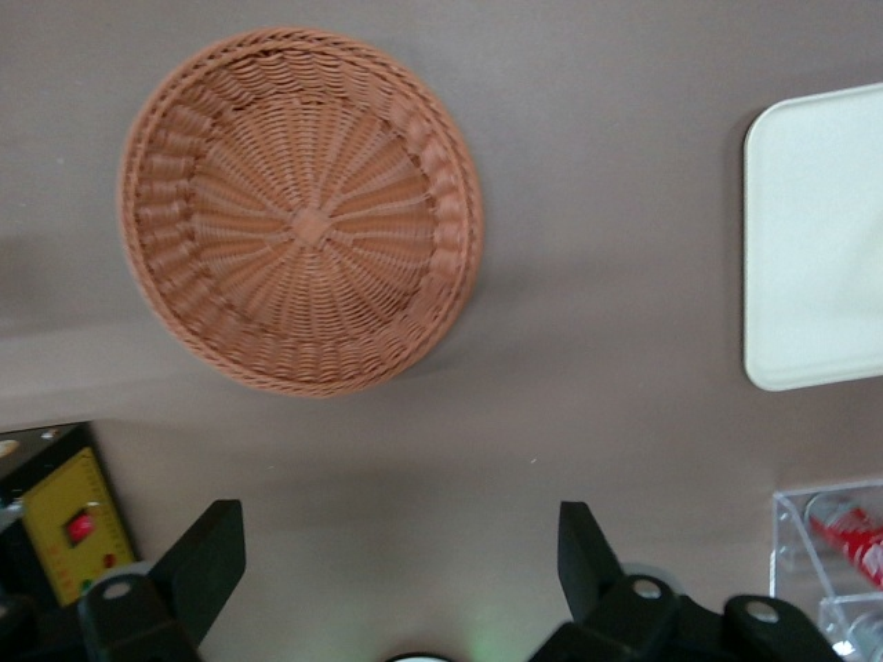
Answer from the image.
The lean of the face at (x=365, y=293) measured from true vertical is 86 degrees.
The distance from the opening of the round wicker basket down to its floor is 4.9 cm.
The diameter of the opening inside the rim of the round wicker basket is 27.6 cm.
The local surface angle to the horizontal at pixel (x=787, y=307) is 0 degrees.
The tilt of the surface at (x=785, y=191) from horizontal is 0 degrees.
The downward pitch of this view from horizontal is 73 degrees.
